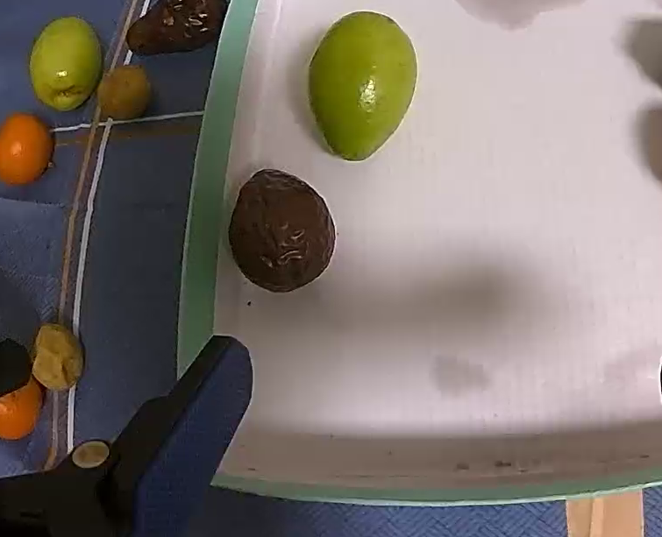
- camera range to the surface at [582, 180] (inches): 7
- farther from viewpoint the surface at [202, 71] vs the green fruit at pixel [362, 95]: surface at [202, 71]
- dark round fruit position in the image: [281, 243]
